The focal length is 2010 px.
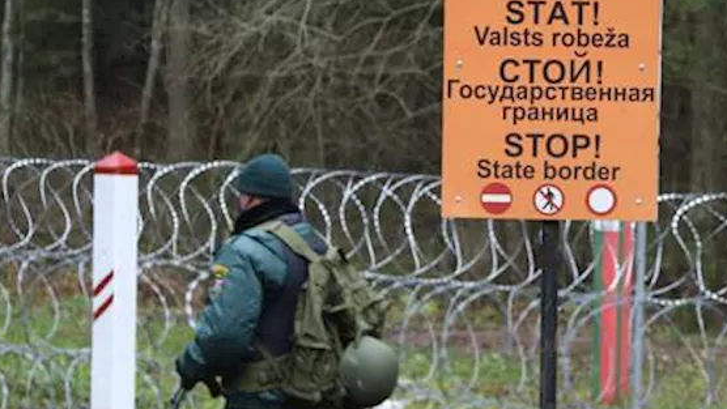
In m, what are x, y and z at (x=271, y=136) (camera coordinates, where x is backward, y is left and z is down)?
(-26.06, 1.17, -0.87)

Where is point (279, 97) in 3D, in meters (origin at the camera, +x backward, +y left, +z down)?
(-25.29, 1.04, -1.33)

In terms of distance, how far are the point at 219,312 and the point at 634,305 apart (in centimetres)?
480

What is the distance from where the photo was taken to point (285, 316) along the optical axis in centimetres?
678

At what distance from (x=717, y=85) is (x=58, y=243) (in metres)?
12.8

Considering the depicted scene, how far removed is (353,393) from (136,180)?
5753 mm

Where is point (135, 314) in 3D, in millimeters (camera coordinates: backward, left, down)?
(-12226, 1364, 661)

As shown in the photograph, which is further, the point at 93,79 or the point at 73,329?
the point at 93,79

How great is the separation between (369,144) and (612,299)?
15.3 m

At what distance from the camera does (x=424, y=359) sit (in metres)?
17.4

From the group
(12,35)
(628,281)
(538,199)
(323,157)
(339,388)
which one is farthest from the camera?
(12,35)

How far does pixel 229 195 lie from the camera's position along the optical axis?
1977cm

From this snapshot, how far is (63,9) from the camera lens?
3782 cm

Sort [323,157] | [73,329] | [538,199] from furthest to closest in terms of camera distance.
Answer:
[323,157], [73,329], [538,199]

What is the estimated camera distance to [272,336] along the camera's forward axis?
6743mm

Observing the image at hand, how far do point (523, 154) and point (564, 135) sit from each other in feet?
0.42

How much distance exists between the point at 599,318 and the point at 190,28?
1698 cm

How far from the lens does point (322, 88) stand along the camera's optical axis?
24.7 m

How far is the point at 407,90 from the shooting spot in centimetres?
2628

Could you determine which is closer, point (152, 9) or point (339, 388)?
point (339, 388)

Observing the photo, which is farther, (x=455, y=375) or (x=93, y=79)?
(x=93, y=79)

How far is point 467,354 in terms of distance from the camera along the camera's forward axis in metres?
18.5

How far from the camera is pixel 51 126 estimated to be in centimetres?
2914
